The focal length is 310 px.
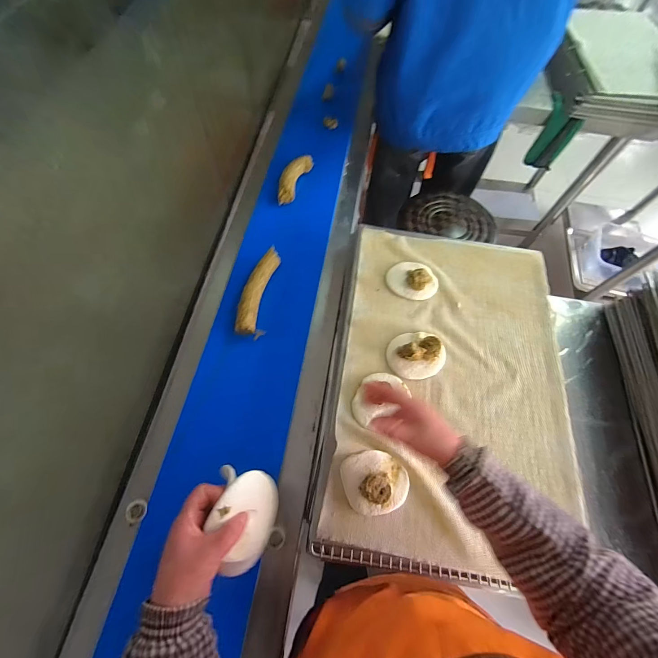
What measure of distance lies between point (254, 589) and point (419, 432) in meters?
0.347

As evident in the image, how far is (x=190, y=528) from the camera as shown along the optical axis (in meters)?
0.318

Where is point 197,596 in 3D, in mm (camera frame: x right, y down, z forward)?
(-123, 250, 293)

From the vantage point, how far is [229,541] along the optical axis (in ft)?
1.048

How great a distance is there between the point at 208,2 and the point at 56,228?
210.0 cm

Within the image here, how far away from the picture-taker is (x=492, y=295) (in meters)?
0.634

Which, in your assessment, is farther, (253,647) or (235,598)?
(253,647)

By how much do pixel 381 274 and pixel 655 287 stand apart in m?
0.564

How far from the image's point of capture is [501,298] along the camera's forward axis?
630 mm

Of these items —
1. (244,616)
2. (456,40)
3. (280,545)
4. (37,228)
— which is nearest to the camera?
(244,616)

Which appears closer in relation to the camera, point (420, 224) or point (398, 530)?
point (398, 530)

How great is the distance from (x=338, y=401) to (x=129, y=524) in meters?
0.378

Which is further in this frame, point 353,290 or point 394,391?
point 353,290

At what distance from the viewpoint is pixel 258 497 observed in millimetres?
367

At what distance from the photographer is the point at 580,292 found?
1520 mm

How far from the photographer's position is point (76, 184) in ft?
2.028

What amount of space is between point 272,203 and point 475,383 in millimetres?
620

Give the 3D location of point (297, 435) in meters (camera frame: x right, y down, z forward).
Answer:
(-0.055, 0.188, 0.556)

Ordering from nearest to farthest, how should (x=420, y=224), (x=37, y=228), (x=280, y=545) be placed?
(x=280, y=545) < (x=37, y=228) < (x=420, y=224)

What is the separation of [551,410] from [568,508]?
0.147 metres

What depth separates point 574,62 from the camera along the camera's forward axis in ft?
3.441

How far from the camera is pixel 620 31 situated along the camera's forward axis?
1104 millimetres

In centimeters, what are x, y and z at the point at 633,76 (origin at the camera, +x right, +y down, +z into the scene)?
(104.6, -86.8, 107.8)
